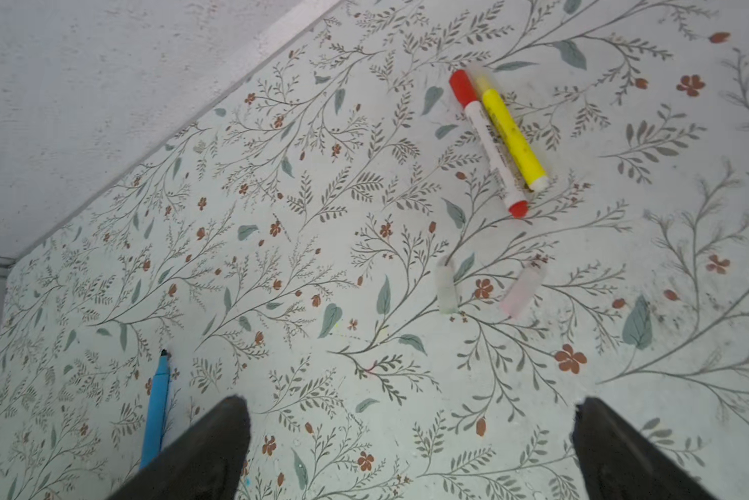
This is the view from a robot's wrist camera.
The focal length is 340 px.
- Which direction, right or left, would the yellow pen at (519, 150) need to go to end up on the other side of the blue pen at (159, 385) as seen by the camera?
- Left.
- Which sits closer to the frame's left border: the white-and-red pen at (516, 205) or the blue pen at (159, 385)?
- The blue pen.
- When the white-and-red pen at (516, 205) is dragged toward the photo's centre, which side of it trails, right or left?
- Right.
